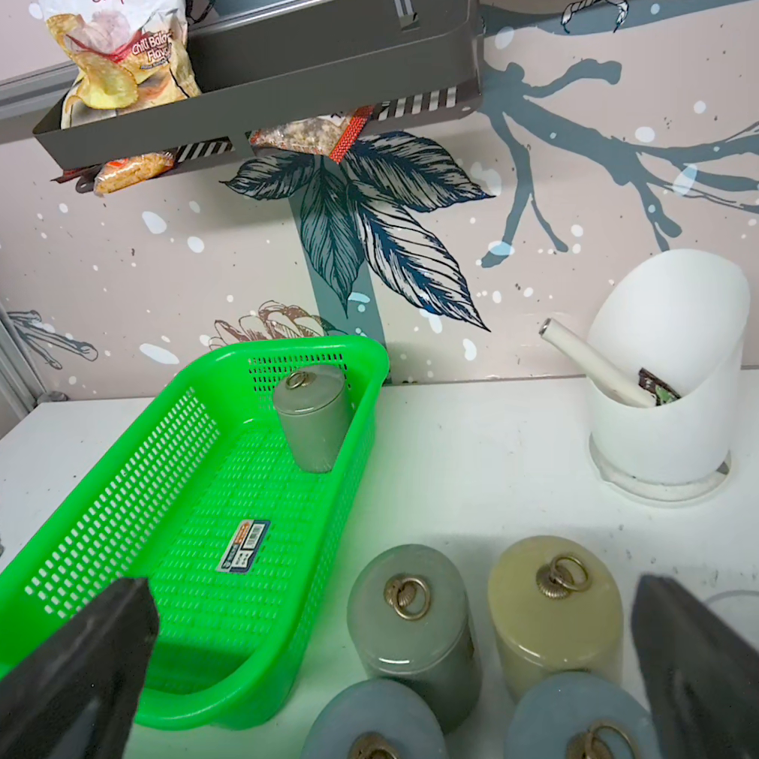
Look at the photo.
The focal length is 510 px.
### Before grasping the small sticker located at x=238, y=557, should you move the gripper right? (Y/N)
N

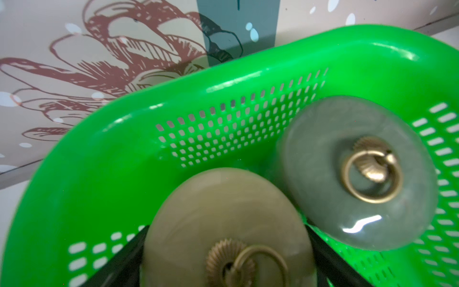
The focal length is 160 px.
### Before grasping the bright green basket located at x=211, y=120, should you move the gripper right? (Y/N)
N

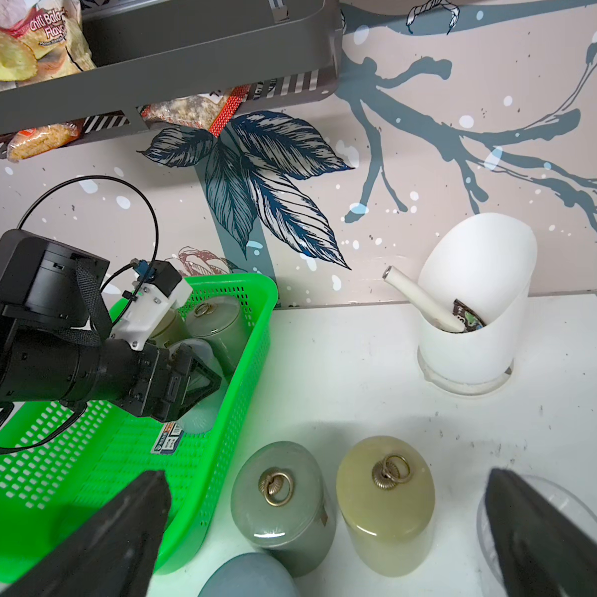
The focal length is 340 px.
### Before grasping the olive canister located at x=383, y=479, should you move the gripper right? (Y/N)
Y

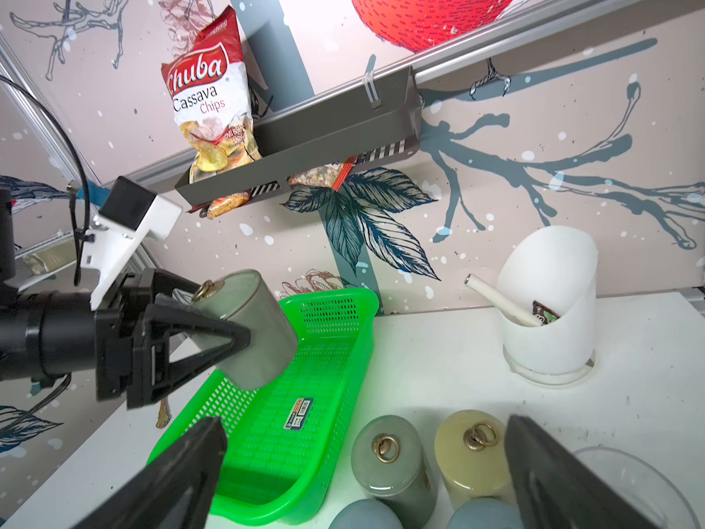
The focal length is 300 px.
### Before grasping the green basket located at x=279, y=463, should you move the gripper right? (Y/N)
N

